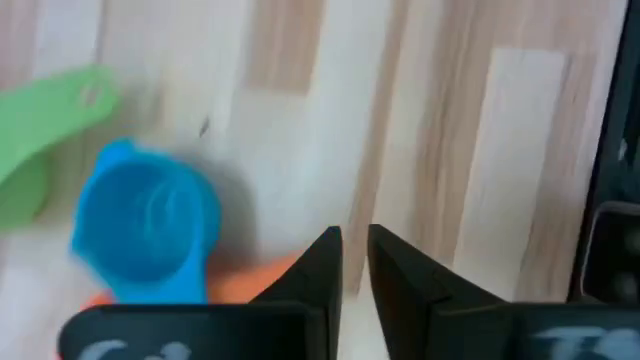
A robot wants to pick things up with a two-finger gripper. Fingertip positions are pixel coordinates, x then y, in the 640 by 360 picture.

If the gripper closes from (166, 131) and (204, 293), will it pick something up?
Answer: Yes

